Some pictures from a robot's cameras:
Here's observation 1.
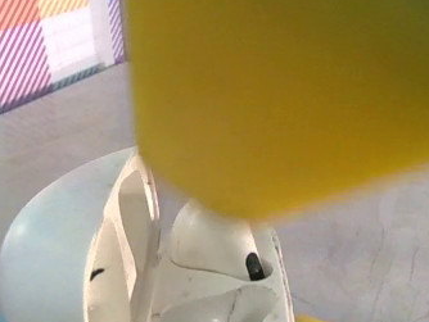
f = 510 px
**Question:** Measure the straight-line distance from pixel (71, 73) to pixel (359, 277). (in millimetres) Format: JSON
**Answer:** {"estimate_mm": 506}

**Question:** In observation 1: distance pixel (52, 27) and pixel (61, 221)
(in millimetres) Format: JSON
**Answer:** {"estimate_mm": 649}

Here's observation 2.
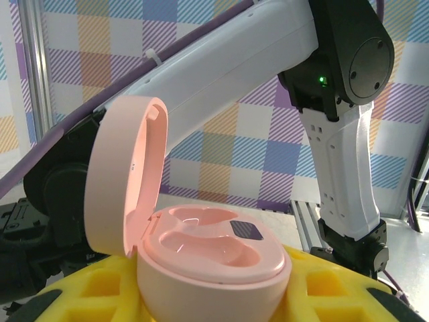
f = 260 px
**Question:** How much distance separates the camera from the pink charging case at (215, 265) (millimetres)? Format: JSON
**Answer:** {"estimate_mm": 57}

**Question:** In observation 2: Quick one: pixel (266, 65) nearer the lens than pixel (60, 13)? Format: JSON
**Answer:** {"estimate": true}

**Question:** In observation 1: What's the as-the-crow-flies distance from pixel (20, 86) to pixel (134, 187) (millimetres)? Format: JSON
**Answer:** {"estimate_mm": 604}

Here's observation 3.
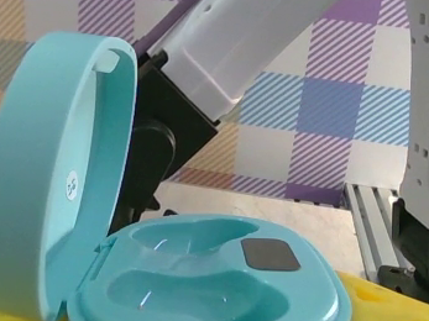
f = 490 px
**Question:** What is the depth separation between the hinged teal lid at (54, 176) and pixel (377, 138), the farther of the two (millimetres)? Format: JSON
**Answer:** {"estimate_mm": 679}

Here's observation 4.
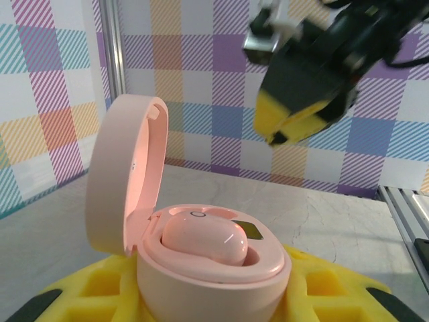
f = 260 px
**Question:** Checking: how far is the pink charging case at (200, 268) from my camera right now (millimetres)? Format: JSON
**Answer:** {"estimate_mm": 56}

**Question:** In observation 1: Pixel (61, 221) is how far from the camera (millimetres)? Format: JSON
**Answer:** {"estimate_mm": 63}

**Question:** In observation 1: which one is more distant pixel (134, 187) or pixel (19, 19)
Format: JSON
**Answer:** {"estimate": "pixel (19, 19)"}

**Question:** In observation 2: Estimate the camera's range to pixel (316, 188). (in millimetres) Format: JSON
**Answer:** {"estimate_mm": 724}

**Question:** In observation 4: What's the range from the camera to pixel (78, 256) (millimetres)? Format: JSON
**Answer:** {"estimate_mm": 409}

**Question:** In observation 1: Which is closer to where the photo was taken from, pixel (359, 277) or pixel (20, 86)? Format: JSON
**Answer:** {"estimate": "pixel (359, 277)"}

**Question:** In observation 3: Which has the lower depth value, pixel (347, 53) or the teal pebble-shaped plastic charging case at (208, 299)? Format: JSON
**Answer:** {"estimate": "teal pebble-shaped plastic charging case at (208, 299)"}

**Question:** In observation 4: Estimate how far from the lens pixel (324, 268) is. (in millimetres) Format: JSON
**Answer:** {"estimate_mm": 71}

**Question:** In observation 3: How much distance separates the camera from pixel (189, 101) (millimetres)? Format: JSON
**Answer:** {"estimate_mm": 271}

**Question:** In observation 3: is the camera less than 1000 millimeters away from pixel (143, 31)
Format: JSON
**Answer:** {"estimate": true}

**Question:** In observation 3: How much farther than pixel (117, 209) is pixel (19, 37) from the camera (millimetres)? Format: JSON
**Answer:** {"estimate_mm": 468}

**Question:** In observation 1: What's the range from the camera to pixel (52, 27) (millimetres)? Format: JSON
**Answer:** {"estimate_mm": 655}

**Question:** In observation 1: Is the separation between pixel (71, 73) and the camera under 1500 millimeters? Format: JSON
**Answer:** {"estimate": true}

